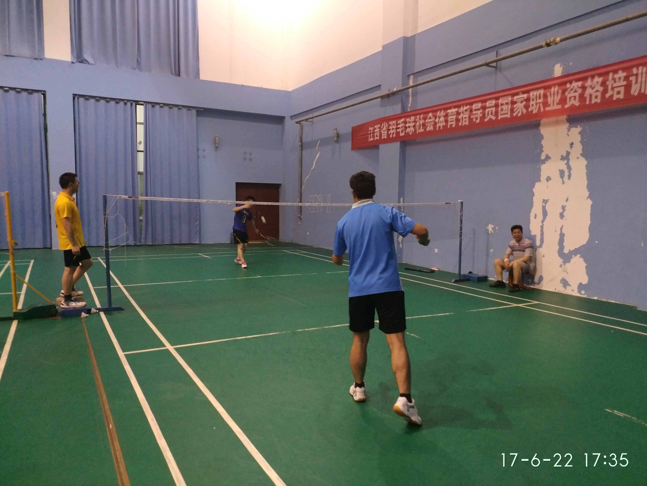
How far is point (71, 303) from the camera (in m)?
6.45
